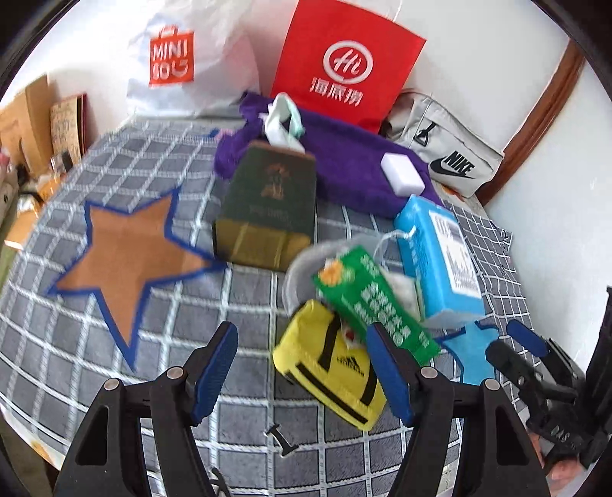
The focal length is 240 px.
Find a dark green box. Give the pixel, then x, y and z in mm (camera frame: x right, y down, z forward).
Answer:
(268, 203), at (-27, -50, 181)

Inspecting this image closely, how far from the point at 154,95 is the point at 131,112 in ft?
0.29

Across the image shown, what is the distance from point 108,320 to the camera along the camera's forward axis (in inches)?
5.76

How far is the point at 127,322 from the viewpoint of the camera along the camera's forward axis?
0.502 ft

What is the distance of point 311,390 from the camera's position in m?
0.14

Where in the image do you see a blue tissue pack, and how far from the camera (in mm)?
(440,260), 221 mm

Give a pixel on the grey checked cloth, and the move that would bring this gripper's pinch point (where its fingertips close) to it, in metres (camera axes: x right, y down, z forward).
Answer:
(237, 302), offset (-0.056, -0.003, 0.066)

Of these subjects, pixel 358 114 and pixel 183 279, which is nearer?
pixel 183 279

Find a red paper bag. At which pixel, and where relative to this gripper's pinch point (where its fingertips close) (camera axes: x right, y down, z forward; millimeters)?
(340, 65), offset (67, -381, 162)

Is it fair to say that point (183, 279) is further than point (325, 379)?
Yes

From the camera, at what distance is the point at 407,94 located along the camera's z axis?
36.2 centimetres

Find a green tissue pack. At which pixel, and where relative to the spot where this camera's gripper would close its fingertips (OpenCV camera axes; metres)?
[373,302], offset (0.059, -0.004, 0.056)

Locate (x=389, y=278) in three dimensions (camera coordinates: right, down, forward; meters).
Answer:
(0.088, 0.013, 0.227)

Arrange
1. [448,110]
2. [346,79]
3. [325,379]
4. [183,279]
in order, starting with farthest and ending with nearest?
[448,110]
[346,79]
[183,279]
[325,379]

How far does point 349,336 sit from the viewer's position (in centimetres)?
18.3

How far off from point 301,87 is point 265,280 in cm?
36.0

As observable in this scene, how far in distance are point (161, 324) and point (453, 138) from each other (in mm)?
592

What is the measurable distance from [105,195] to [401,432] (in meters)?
0.42

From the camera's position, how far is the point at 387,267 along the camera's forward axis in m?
0.27

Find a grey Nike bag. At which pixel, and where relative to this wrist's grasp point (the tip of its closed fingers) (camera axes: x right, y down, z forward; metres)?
(448,153), offset (0.321, -0.282, 0.270)

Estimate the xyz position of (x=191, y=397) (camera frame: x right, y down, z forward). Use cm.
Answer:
(-3.7, 4.4, 6.3)

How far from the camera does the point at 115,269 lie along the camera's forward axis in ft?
0.56

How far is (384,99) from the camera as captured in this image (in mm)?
343
